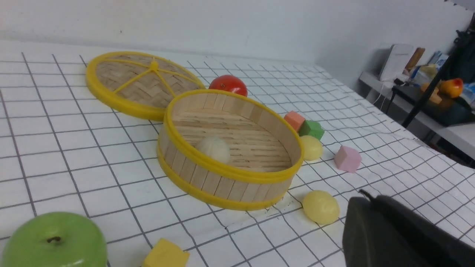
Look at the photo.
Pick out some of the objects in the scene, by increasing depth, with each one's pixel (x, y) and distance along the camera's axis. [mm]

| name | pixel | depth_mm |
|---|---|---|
| pale yellow ball | [320, 206] | 472 |
| round bamboo steamer basket | [267, 152] | 531 |
| round bamboo steamer basket | [135, 84] | 581 |
| pale yellow ball | [313, 148] | 603 |
| red ball | [230, 83] | 608 |
| pink block | [347, 159] | 618 |
| green block | [314, 129] | 640 |
| orange block | [295, 119] | 650 |

